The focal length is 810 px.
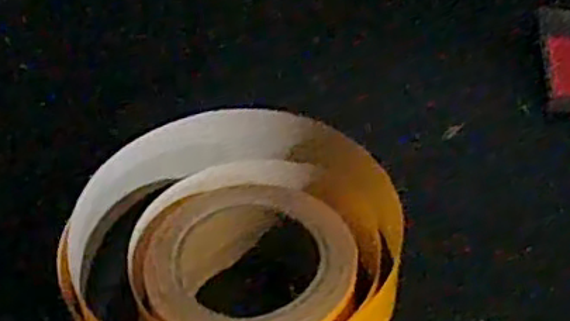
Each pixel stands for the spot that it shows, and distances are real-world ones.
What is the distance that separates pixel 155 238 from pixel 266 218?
64mm

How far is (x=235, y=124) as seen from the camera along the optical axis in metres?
0.529

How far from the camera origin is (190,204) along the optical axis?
457mm

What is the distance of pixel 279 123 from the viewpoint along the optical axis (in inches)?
20.83

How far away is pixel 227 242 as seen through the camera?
1.521 ft

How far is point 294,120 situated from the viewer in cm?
52.7

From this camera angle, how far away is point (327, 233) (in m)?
0.443

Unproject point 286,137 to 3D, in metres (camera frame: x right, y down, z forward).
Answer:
(0.000, -0.015, 0.529)

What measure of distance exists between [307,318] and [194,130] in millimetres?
163

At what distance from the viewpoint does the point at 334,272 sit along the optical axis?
431 mm

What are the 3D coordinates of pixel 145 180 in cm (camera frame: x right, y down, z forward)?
(-8.9, 1.3, 50.9)

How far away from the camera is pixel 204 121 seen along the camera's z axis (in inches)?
20.64

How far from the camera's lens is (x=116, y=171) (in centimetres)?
49.4

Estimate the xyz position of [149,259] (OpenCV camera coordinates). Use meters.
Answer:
(-0.074, 0.054, 0.432)
